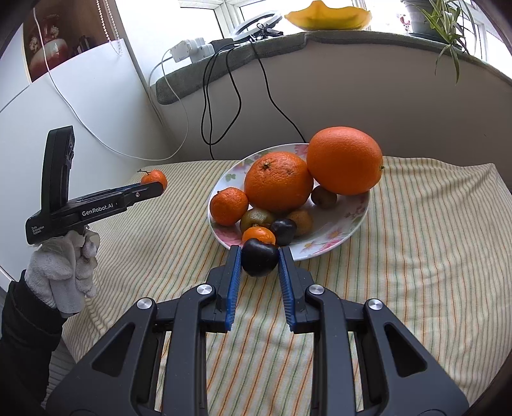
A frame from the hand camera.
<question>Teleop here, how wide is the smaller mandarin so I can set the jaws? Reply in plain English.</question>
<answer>Side to side, the width of the smaller mandarin is about 4.1 centimeters.</answer>
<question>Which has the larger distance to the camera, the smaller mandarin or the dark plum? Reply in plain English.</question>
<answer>Of the pair the smaller mandarin and the dark plum, the one farther out is the smaller mandarin.</answer>
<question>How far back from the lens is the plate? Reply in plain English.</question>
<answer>Along the camera's viewing axis, the plate is 16.7 centimeters out.</answer>
